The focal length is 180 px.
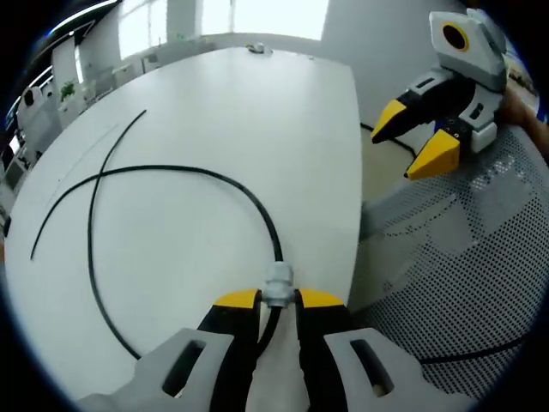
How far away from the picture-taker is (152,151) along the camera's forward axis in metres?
0.242

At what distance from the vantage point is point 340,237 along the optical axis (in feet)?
0.640

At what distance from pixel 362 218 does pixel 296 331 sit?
0.545ft

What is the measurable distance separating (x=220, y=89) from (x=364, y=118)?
207.4 cm

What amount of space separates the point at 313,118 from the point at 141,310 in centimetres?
42.7

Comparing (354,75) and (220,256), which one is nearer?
(220,256)

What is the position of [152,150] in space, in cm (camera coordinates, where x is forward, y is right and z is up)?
(24.4, -21.1, 9.7)

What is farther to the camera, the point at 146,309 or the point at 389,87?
the point at 389,87

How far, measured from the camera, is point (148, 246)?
159mm

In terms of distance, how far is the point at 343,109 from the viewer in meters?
0.419

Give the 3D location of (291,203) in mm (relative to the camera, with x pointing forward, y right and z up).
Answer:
(214, 17, 5)

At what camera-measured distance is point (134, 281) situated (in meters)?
0.134

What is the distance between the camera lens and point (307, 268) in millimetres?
171

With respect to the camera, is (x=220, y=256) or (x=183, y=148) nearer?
(x=220, y=256)

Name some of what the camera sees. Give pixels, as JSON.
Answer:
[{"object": "pale cable gland", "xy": [276, 284]}]

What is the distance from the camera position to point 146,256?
0.500 ft

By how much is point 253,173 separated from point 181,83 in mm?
544

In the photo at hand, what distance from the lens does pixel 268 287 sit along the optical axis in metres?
0.111
